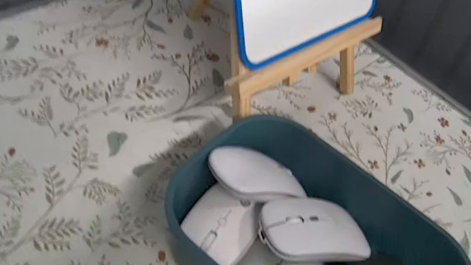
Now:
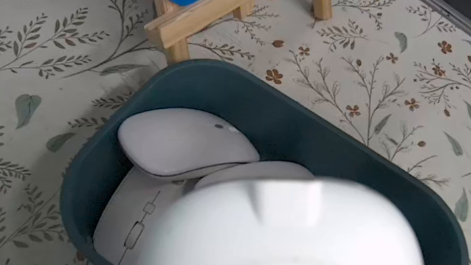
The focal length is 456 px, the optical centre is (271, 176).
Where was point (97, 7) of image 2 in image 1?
[169, 71]
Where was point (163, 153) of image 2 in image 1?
[241, 176]
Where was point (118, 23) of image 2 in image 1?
[186, 84]
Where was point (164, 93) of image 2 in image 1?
[238, 135]
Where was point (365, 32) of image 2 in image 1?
[380, 106]
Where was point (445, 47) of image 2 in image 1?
[444, 122]
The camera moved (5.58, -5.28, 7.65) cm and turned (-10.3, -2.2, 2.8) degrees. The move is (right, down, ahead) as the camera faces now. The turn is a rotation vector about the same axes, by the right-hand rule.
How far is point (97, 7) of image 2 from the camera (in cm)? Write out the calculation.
Same point in image 1: (169, 71)
Lens distortion: small, but non-square pixels can throw off triangulation
Depth by eye ≈ 42.0 cm
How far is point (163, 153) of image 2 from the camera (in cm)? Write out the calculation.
Same point in image 1: (241, 176)
Lens distortion: small
Without the rotation = (241, 176) rotated by (10.3, 2.2, -2.8) degrees = (256, 94)
Disparity in x = 256 - 163 = 93 px
Pixels from centre = 256 - 271 = -15 px
Depth = (focal length * move right - pixels from centre * move ahead) / disparity = (456 * 5.58 - (-15) * 7.65) / 93 = (2544.48 - (-114.75)) / 93 = 2659.23 / 93 = 28.6 cm
